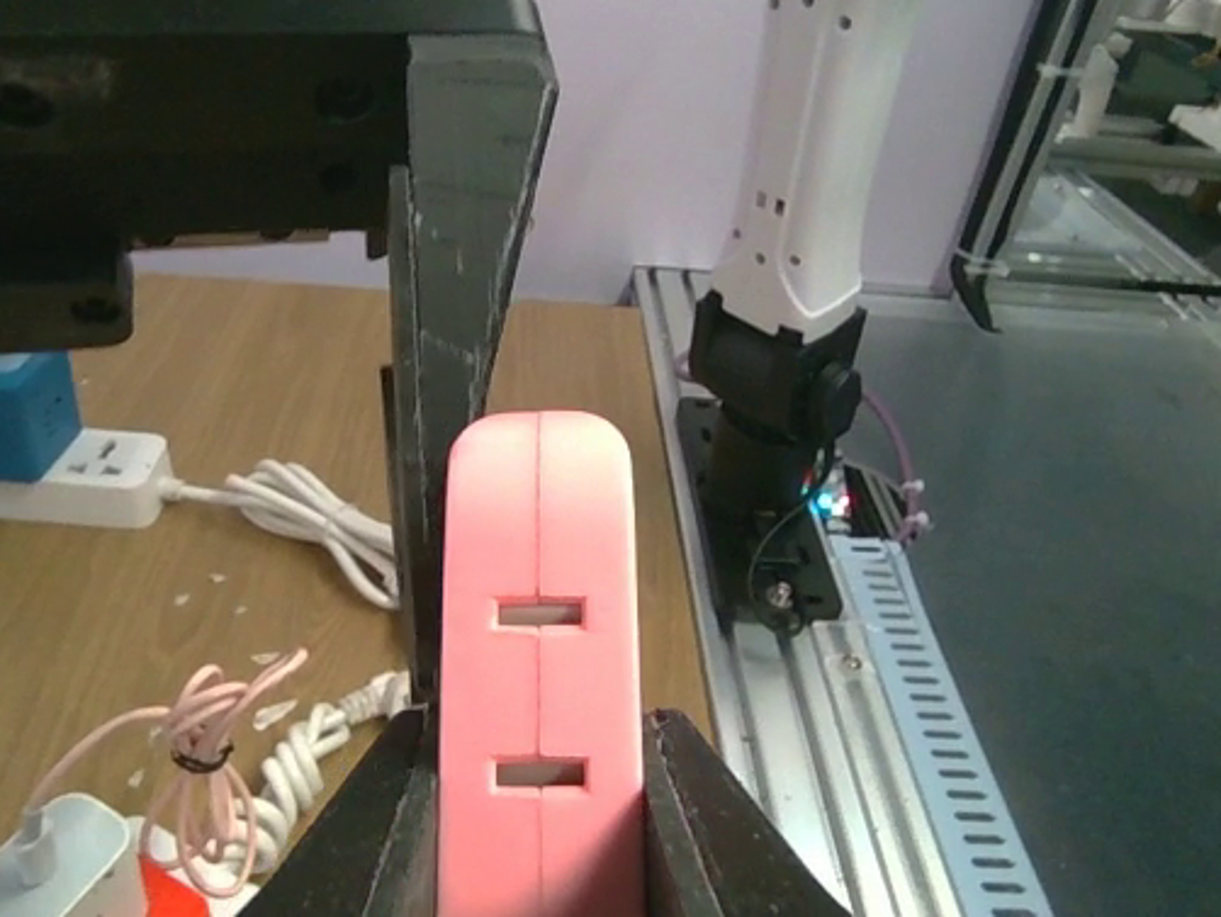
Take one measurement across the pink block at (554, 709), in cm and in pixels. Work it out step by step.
Actual span ≈ 1.6 cm
Edge pixels: (443, 709), (638, 709)
Span in the image = 638 - 443 = 195 px
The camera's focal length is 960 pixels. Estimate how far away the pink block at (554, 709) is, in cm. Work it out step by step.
Depth = focal length · actual span / span in the image = 960 · 1.6 / 195 = 7.9 cm
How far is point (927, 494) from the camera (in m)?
0.625
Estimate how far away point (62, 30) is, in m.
0.107
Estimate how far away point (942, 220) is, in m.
0.817
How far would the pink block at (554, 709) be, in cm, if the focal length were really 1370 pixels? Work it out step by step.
Depth = focal length · actual span / span in the image = 1370 · 1.6 / 195 = 11.2 cm
